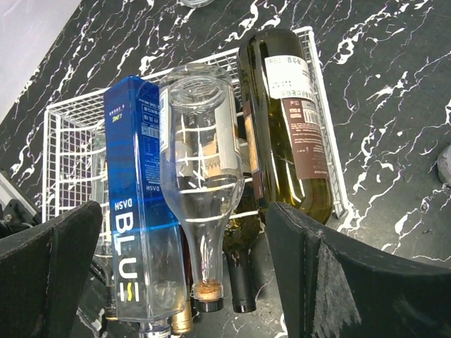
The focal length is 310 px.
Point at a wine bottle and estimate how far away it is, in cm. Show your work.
Location: (289, 169)
Endpoints: (247, 133), (319, 123)
Span in pixels = √((319 - 247)² + (133 - 123)²) = 73 px
True span ≈ 6.9 cm
Depth = focal length · true span / span in pixels = 310 · 6.9 / 73 = 29.3 cm
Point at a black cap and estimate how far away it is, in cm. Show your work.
Location: (206, 306)
Endpoints: (194, 306), (223, 305)
Span in pixels = √((223 - 194)² + (306 - 305)²) = 29 px
True span ≈ 2.8 cm
Depth = focal length · true span / span in pixels = 310 · 2.8 / 29 = 29.9 cm
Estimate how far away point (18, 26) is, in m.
0.658
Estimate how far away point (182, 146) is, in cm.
31.5
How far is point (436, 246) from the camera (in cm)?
37.2
